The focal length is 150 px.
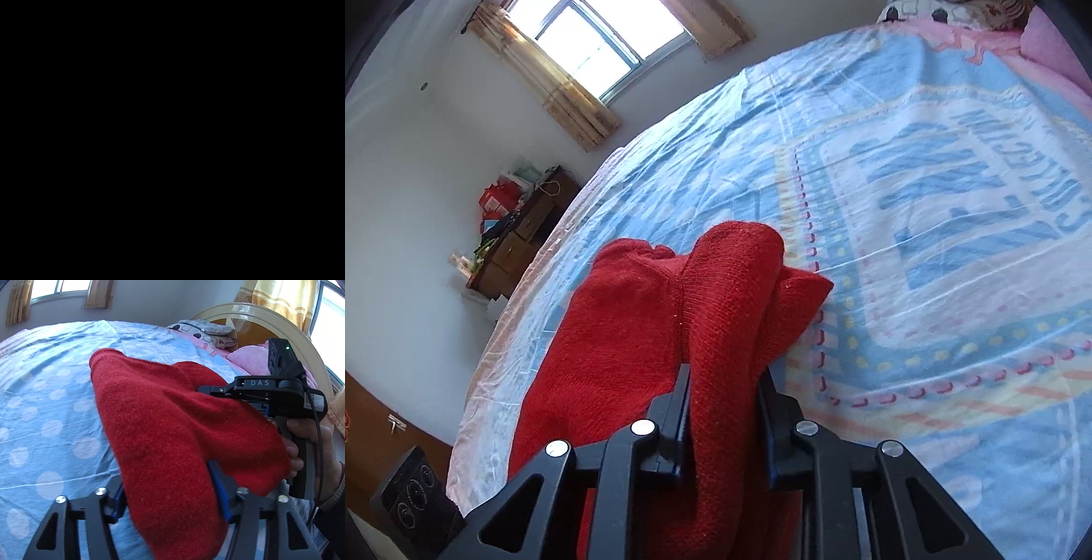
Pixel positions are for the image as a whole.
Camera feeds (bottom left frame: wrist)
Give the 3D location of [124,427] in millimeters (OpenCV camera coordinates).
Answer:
(-30, 5, 88)

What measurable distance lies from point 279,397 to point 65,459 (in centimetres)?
21.4

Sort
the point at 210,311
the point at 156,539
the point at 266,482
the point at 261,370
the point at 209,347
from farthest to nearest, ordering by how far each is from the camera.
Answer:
the point at 210,311 > the point at 209,347 > the point at 261,370 > the point at 266,482 > the point at 156,539

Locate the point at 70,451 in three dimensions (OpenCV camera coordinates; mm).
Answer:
(-100, 30, 115)

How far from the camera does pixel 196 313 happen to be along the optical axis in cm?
137.7

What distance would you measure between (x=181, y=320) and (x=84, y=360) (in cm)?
128.8

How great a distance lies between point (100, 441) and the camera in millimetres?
138

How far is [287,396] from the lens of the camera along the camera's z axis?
0.106 meters

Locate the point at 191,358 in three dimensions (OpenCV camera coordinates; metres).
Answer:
(0.064, -0.208, 0.461)

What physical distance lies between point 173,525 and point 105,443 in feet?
0.355

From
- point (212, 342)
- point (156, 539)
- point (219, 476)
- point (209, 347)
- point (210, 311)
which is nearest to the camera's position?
point (156, 539)

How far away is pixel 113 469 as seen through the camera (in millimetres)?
120

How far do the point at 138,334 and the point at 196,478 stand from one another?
2.202ft

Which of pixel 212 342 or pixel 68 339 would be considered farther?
pixel 212 342

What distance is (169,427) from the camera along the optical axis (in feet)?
0.301

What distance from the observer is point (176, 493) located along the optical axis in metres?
0.069

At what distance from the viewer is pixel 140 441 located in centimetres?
8.3

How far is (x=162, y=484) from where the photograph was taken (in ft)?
0.235

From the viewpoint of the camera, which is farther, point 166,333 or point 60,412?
point 166,333

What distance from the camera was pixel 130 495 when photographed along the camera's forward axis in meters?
0.072

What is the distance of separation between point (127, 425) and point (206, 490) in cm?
6.2

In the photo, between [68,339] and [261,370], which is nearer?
[68,339]

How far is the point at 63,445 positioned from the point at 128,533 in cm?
10.5
